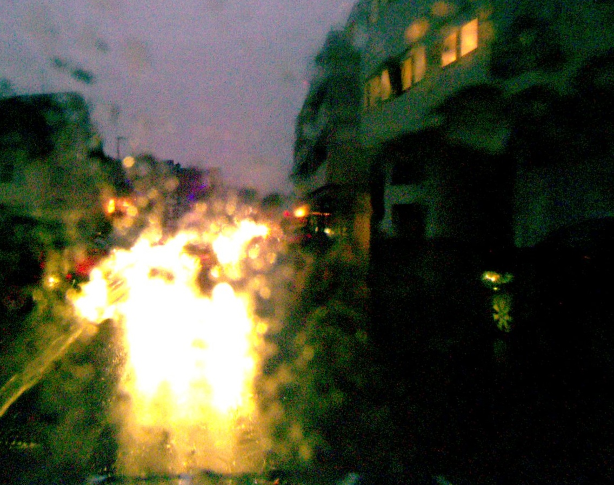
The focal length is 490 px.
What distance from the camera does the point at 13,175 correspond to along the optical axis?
29.6 m

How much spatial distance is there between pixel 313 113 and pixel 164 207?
23.3 meters

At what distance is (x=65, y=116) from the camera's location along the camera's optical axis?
90.2 ft

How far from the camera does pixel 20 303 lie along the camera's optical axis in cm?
740

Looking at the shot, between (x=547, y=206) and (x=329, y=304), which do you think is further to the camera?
(x=547, y=206)

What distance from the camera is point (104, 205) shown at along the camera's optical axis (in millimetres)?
36177

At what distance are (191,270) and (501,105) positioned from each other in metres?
8.80

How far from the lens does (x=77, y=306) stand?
31.3ft

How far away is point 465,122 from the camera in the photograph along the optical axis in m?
13.6

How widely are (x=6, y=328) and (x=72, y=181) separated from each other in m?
24.8

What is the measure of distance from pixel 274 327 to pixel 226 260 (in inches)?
297

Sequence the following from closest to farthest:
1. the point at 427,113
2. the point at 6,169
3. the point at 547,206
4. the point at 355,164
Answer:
the point at 547,206 < the point at 427,113 < the point at 355,164 < the point at 6,169

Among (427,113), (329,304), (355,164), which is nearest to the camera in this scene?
(329,304)

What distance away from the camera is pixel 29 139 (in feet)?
84.7

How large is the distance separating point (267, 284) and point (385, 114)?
7.33 meters

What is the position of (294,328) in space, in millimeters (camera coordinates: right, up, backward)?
(-283, -1369, -8115)

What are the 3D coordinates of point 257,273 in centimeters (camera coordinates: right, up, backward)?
(-183, -105, -1684)

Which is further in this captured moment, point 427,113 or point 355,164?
point 355,164

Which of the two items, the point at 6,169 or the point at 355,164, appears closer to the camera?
the point at 355,164

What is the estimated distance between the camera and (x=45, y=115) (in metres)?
27.6

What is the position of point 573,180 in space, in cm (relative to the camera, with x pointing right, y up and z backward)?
(488, 123, -1100)

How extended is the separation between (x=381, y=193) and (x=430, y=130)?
6.73 metres

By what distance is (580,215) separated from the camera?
35.8 ft
